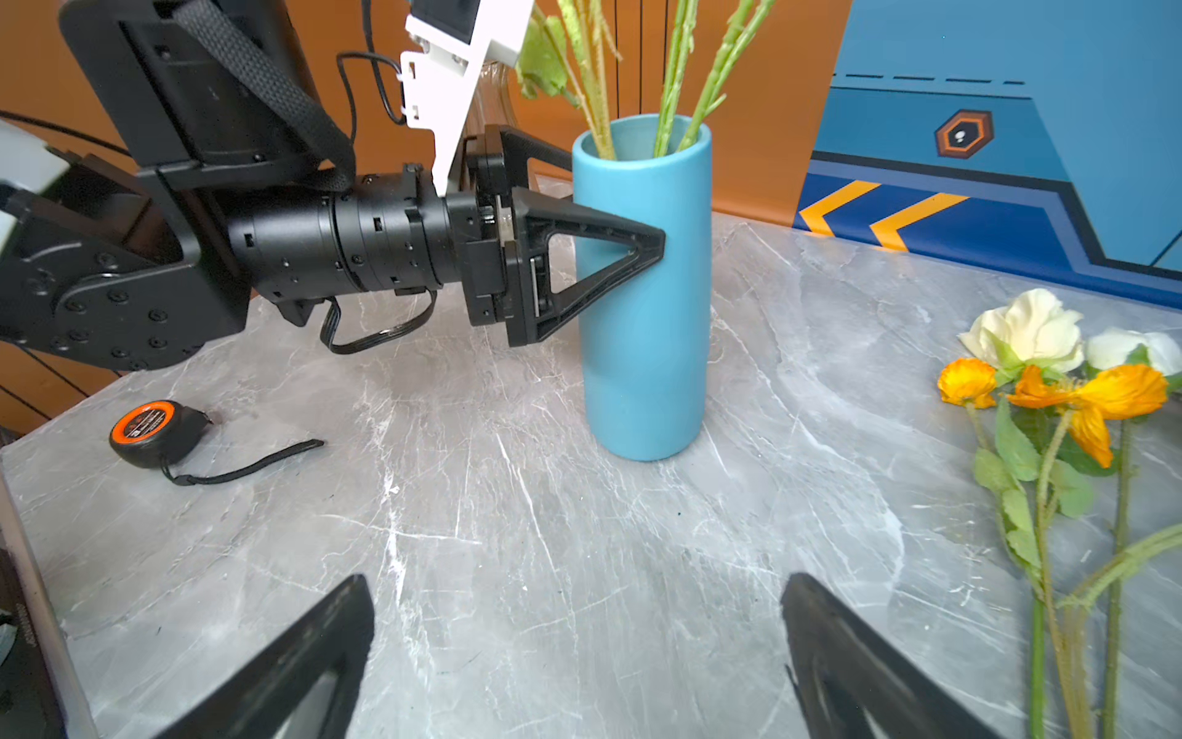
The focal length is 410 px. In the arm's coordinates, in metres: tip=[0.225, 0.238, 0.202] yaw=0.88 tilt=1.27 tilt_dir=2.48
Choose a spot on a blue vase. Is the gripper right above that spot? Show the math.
Blue vase: at (645, 371)
Where the gripper would land: (615, 723)
Error right in the picture ≈ 0.036 m
Error up in the picture ≈ 0.149 m
Picture right, in the arm's axes = (cos(yaw), sin(yaw)) = (cos(0.88), sin(0.88)) = (0.637, 0.771)
Picture up, in the arm's axes = (-sin(yaw), cos(yaw)) = (-0.771, 0.637)
Move = error right × picture right + error up × picture up = 0.036 × (0.637, 0.771) + 0.149 × (-0.771, 0.637) = (-0.092, 0.123) m
New position = tip + move = (0.225, 0.238) + (-0.092, 0.123) = (0.133, 0.361) m
Length of the move = √((-0.092)² + 0.123²) = 0.154 m
Lined up (within 0.02 m)? 0.154 ≥ 0.02, so no
